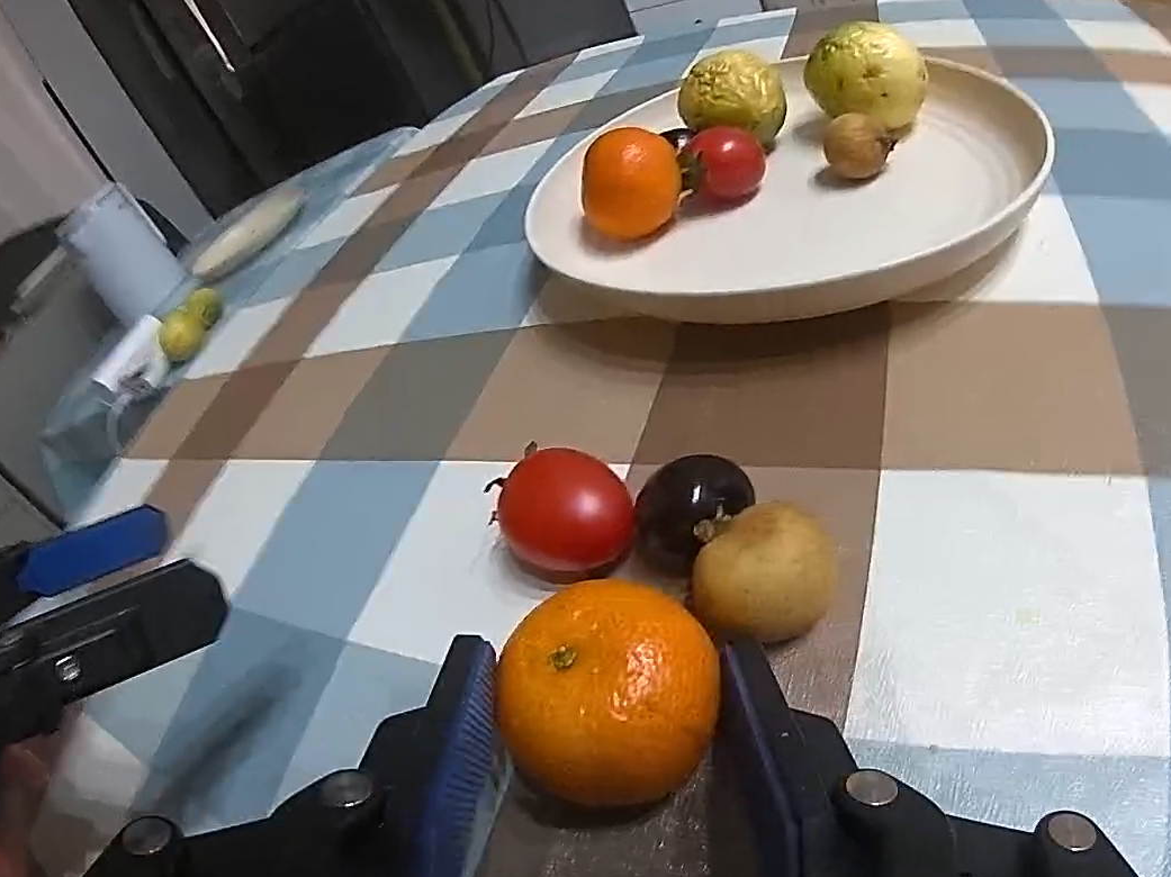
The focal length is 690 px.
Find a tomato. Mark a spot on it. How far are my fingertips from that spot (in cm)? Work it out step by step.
Where the fingertips would meet: pixel (610, 681), depth ≈ 12.9 cm
Tomato: pixel (563, 506), depth ≈ 14.9 cm
Ahead = object depth − fingertip depth = 14.9 − 12.9 = 2.0 cm
Right of the fingertips ≈ -1.0 cm
Down from the fingertips ≈ -3.3 cm
Straight-line distance = √(ahead² + right² + down²) = √(2.0² + (-1.0)² + (-3.3)²) = 4.0 cm
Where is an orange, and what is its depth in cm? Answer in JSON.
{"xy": [606, 674], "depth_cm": 11.0}
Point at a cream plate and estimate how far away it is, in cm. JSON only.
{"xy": [812, 247], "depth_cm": 21.2}
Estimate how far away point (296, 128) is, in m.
2.02
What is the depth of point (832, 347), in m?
0.18
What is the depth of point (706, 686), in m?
0.11
